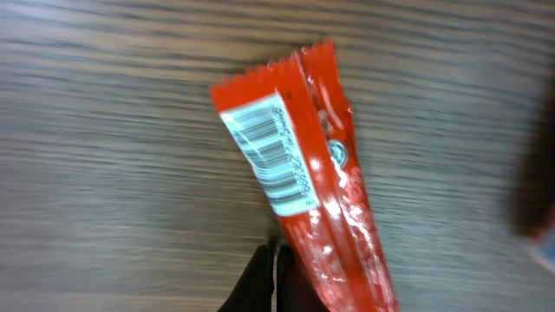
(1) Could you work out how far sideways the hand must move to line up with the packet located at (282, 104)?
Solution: right 0.2 cm
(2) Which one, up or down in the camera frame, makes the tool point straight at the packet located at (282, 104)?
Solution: up
